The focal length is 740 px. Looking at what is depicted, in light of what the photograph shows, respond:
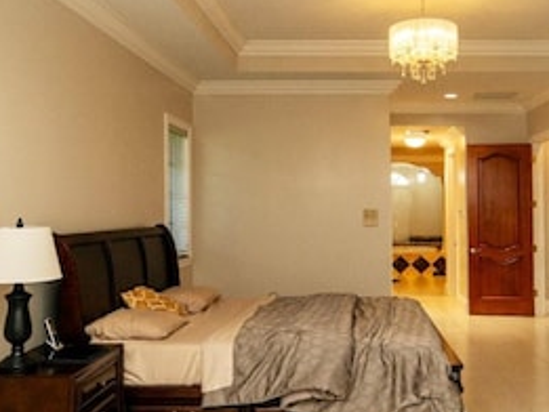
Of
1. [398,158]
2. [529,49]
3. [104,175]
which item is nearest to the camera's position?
[104,175]

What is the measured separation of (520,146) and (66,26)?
6165 mm

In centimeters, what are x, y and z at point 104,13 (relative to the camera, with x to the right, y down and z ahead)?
(-108, -124, 478)

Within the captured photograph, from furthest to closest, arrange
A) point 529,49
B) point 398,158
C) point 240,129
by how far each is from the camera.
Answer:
point 398,158 → point 240,129 → point 529,49

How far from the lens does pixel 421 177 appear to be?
51.7 ft

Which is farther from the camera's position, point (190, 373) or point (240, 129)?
point (240, 129)

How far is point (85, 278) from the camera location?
4.31 meters

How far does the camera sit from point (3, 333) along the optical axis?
3.74 m

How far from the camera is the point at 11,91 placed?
3801 mm

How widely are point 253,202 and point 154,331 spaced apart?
361 cm

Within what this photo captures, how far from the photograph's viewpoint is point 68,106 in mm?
4471

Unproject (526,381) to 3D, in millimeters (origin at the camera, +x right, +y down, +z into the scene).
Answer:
(1930, 1333, 5575)

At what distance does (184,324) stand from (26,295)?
4.31 ft

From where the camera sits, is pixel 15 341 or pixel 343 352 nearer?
pixel 15 341

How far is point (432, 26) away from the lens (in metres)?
4.49

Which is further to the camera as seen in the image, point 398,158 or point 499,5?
point 398,158

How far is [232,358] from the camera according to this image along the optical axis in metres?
4.13

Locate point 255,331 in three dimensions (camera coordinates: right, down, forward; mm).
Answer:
(-91, 689, 4253)

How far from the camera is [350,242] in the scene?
7.63 meters

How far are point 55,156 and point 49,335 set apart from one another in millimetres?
1052

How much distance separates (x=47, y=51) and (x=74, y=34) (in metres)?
0.40

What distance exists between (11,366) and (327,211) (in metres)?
4.56

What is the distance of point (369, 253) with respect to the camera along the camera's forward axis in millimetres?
7598
